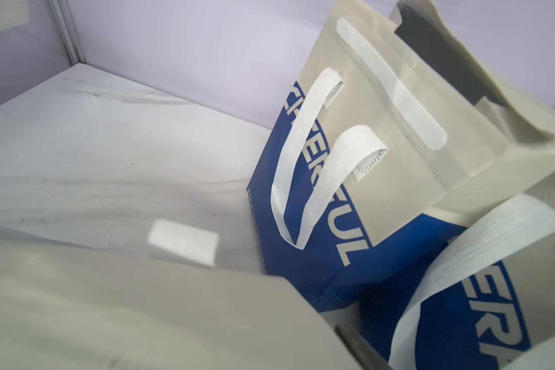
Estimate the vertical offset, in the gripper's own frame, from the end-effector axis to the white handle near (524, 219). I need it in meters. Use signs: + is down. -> -0.017
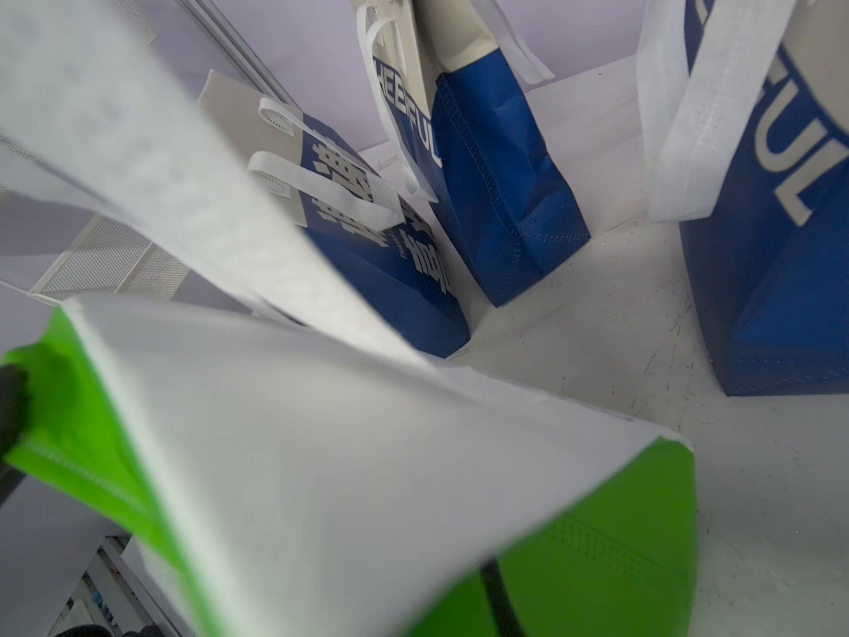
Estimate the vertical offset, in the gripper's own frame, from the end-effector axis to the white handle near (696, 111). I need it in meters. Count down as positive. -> -0.091
